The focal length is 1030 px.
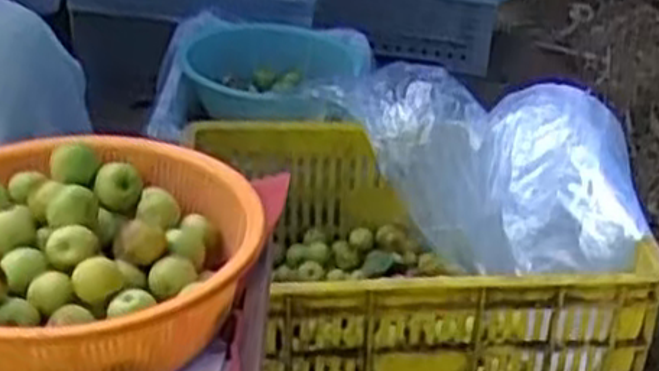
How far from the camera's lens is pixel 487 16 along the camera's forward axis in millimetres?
2291

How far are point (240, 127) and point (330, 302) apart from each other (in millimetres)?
397

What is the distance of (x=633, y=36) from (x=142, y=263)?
1609 mm

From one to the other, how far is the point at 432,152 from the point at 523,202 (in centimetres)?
13.4

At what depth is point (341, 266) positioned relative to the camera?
1353 mm

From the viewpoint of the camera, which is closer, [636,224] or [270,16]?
[636,224]

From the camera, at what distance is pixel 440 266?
1356 mm

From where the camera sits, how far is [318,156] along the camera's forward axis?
1376mm

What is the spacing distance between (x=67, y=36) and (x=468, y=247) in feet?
4.141

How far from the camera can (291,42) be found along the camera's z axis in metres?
1.850

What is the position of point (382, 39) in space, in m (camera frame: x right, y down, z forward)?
(0.115, -0.309, 2.207)

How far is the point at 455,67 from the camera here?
2.367 metres

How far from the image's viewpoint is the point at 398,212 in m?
1.408

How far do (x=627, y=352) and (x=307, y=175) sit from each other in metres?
0.517

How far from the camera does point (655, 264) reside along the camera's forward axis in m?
1.028

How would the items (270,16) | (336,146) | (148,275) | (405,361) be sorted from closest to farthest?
(148,275)
(405,361)
(336,146)
(270,16)

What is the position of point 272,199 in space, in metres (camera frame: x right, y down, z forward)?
(-0.047, 0.013, 0.881)

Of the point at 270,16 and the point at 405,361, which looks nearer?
the point at 405,361

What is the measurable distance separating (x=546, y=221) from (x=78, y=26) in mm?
1350

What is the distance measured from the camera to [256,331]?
779mm

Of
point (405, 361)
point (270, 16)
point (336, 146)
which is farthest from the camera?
point (270, 16)

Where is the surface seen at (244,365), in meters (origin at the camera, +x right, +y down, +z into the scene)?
(-0.059, 0.128, 0.732)
